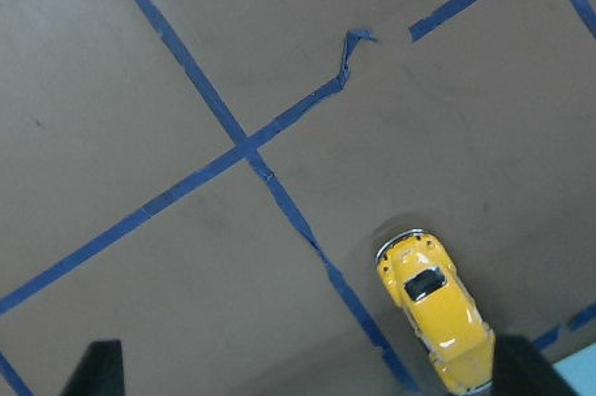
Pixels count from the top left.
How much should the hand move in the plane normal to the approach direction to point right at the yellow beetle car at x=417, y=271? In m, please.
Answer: Right by 0.092 metres; down by 0.055 metres
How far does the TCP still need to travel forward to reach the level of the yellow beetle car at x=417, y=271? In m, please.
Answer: 0.236 metres
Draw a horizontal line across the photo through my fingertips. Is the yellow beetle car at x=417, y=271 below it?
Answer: No
